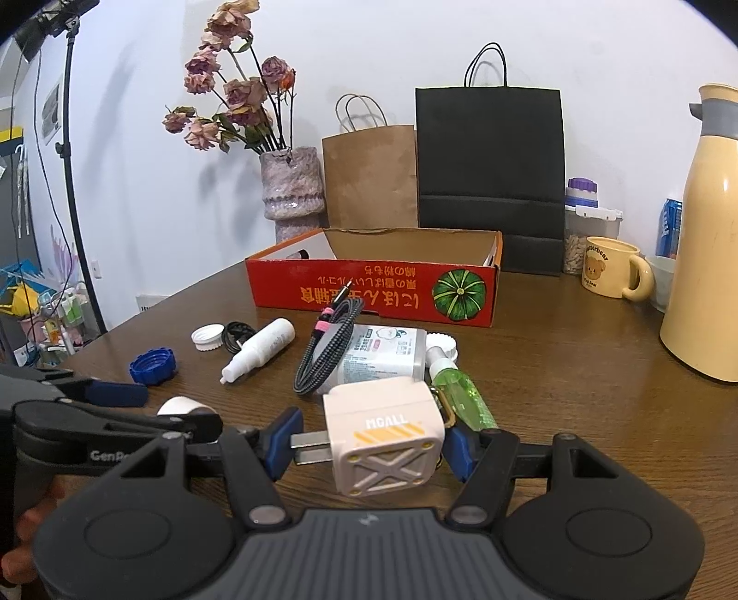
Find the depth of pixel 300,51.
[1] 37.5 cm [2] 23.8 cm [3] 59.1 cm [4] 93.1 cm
3
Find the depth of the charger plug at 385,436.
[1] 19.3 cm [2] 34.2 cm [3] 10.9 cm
3
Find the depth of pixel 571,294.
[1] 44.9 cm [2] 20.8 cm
1
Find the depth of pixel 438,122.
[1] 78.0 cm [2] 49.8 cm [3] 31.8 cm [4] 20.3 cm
2
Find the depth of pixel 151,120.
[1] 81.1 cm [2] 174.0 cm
1
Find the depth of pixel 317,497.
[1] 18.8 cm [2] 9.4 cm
1
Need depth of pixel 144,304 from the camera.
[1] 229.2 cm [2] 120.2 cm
2
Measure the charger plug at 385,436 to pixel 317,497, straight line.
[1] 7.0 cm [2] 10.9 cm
2
